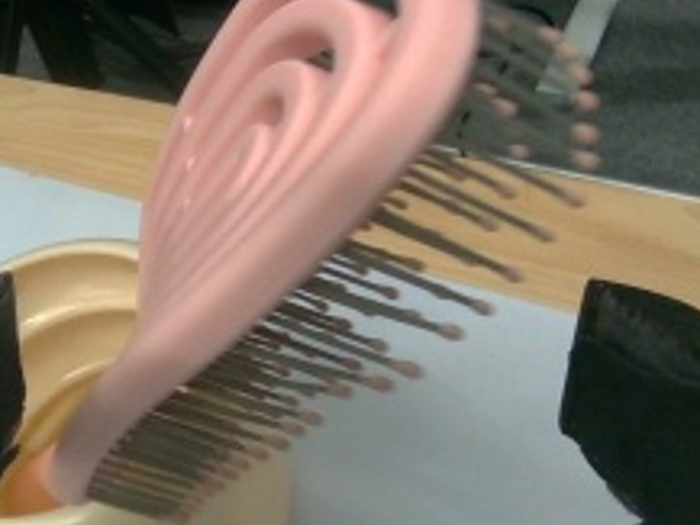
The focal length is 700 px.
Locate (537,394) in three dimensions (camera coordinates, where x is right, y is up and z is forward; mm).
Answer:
(65, -47, 265)

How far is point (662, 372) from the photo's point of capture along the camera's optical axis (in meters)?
0.083

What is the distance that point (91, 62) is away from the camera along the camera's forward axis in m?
1.401

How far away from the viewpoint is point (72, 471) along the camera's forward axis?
0.276 feet

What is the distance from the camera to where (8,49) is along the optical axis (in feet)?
4.219

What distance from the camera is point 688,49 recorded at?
4.703 feet

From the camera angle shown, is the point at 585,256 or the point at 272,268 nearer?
the point at 272,268

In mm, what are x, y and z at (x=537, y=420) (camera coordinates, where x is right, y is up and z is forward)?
(63, -55, 259)

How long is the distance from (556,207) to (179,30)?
4.030 ft

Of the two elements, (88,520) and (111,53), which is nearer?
(88,520)

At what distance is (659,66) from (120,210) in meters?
1.303

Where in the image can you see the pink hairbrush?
(298,165)

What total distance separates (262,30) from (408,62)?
0.043 m

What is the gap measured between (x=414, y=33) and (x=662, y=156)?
129.0cm

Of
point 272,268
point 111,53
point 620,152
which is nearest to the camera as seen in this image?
point 272,268

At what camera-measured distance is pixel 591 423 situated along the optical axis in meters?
0.095

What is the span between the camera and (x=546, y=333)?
11.14 inches

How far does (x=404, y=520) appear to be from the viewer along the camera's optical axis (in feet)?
0.774
